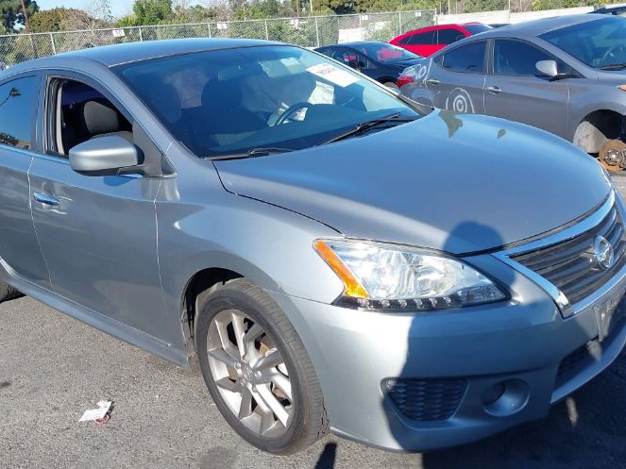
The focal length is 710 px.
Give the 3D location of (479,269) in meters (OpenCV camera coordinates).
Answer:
(0.58, 0.12, 2.50)

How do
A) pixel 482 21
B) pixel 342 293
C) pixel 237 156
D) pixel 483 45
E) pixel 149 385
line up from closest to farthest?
pixel 342 293
pixel 237 156
pixel 149 385
pixel 483 45
pixel 482 21

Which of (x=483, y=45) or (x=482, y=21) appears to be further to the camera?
(x=482, y=21)

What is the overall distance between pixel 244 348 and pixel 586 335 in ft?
4.44

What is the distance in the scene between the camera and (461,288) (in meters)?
2.49

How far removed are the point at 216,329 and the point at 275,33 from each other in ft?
89.0

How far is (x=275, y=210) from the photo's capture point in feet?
9.06

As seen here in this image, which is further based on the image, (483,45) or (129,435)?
(483,45)

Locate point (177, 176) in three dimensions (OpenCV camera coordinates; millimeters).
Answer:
(-599, -253, 3142)

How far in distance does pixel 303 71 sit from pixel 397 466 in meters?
2.26

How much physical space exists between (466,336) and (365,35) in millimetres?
31689

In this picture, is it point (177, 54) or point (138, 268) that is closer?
point (138, 268)

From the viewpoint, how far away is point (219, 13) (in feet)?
132

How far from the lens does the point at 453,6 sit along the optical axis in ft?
228

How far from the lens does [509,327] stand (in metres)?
2.45

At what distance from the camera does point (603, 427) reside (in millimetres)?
2994

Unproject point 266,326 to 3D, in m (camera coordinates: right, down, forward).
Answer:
(-0.18, 0.36, 2.75)

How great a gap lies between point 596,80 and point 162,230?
17.0 ft

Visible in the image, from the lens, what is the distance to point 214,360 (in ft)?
10.4

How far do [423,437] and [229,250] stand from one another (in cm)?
102

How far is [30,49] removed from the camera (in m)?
24.5

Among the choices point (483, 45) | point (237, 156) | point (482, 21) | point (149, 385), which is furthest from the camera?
point (482, 21)

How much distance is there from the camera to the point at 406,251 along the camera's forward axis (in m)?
2.53
